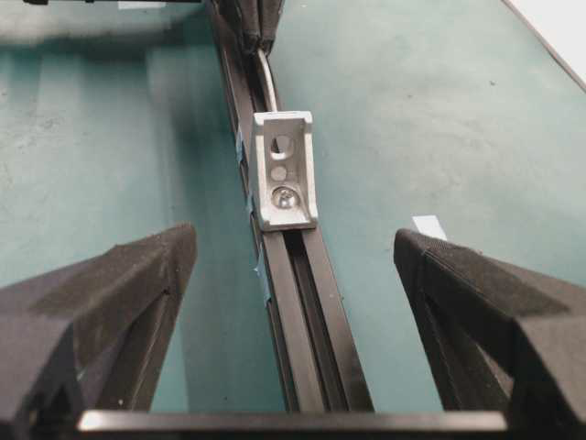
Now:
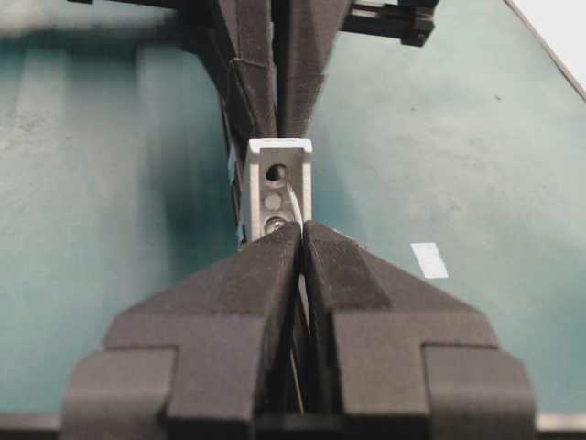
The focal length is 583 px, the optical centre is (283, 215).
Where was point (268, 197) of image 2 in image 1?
[274, 169]
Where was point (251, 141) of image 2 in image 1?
[255, 114]
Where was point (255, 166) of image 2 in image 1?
[260, 137]
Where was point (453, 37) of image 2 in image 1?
[447, 29]
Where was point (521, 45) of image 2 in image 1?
[513, 34]
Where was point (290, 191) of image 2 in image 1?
[294, 162]
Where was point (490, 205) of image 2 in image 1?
[487, 180]
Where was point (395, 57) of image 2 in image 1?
[391, 50]
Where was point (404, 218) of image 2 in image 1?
[405, 194]
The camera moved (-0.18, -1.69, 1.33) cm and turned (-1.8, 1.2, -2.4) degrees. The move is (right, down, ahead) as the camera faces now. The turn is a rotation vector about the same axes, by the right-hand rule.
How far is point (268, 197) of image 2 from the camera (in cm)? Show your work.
Match in image 1: (274, 169)
Lens distortion: small
Without the rotation = (274, 169) rotated by (1.8, -1.2, 2.4) degrees = (264, 150)
Parallax in y = 150 - 197 = -47 px
Pixels from centre = 150 - 215 = -65 px
Depth = (focal length * move down - pixels from centre * move ahead) / parallax = (583 * (-1.69) - (-65) * 1.33) / (-47) = (-985.27 - (-86.45)) / (-47) = -898.82 / (-47) = 19.1 cm
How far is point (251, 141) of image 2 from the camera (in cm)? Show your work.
Match in image 1: (255, 114)
Lens distortion: small
Without the rotation = (255, 114) rotated by (1.8, -1.2, 2.4) degrees = (247, 94)
Parallax in y = 94 - 141 = -47 px
Pixels from centre = 94 - 215 = -121 px
Depth = (focal length * move down - pixels from centre * move ahead) / parallax = (583 * (-1.69) - (-121) * 1.33) / (-47) = (-985.27 - (-160.93)) / (-47) = -824.34 / (-47) = 17.5 cm
